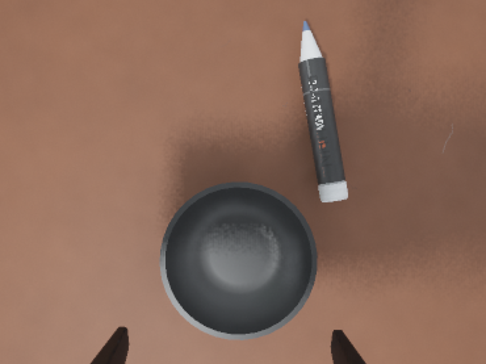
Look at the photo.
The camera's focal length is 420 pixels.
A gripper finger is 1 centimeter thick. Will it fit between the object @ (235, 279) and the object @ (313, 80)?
Yes
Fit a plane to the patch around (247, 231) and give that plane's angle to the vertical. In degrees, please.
90 degrees
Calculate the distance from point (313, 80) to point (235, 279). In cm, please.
12 centimeters
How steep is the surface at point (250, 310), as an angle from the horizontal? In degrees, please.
44 degrees
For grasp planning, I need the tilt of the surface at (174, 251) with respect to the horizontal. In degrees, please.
57 degrees
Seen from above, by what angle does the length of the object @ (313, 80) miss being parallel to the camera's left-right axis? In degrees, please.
81 degrees
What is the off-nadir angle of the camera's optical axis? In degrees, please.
0 degrees
